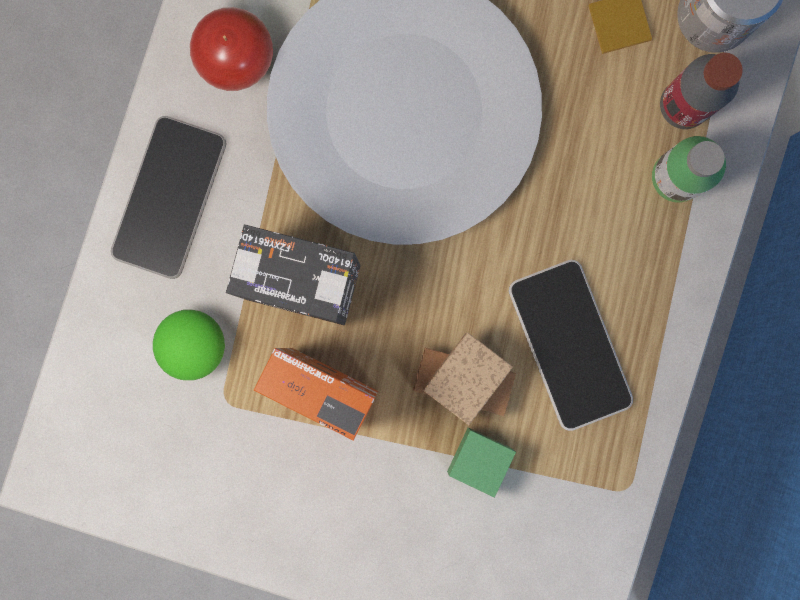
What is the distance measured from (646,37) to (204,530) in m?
0.637

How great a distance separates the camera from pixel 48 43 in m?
1.934

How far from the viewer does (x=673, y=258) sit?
1192 millimetres

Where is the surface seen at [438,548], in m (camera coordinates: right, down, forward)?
(0.037, 0.237, 1.181)

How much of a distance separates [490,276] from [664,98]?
0.776 ft

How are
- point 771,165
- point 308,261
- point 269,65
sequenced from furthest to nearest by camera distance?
point 771,165 → point 269,65 → point 308,261

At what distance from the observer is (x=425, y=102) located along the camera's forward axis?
1194mm

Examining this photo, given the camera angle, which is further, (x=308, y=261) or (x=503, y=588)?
(x=503, y=588)

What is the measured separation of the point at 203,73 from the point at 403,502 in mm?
446

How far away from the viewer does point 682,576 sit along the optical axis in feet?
5.748

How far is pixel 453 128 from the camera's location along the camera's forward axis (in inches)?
46.95

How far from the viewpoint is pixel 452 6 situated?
1.185 m

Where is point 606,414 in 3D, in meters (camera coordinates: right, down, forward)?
(0.197, 0.109, 1.177)

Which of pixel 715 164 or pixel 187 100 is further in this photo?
pixel 187 100

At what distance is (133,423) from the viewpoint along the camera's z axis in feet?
3.889

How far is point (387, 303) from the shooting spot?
46.84 inches

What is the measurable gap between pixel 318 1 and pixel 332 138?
13.0cm

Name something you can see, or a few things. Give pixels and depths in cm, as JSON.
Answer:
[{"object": "box", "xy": [294, 274], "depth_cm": 103.4}]
